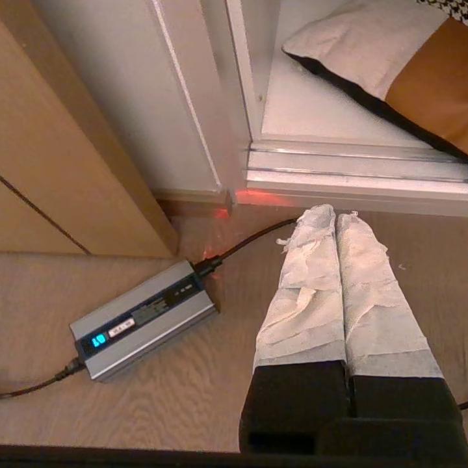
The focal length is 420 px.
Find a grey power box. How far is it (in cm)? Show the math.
Position in the image: (167, 304)
Endpoints: (79, 357), (202, 283)
Span in the image = √((202 − 79)² + (357 − 283)²) = 144 px
Actual span ≈ 21.3 cm
Distance from the camera = focal length × actual span / span in the image = 420 × 21.3 / 144 = 62.1 cm
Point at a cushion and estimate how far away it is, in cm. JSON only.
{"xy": [435, 60], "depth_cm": 67.1}
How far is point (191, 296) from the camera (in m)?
0.678
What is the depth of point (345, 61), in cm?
72.3
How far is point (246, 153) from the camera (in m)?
0.746
